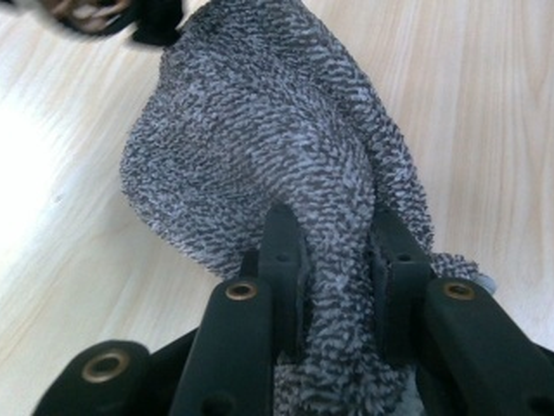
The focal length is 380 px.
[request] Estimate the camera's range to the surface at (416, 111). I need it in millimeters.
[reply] 190 mm
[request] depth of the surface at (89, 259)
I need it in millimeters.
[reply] 163 mm
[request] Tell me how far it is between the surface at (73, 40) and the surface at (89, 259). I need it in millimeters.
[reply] 146 mm
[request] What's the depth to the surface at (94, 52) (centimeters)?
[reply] 22.4 cm
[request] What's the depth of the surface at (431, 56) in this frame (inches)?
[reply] 8.2 in
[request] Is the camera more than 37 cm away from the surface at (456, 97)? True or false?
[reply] false
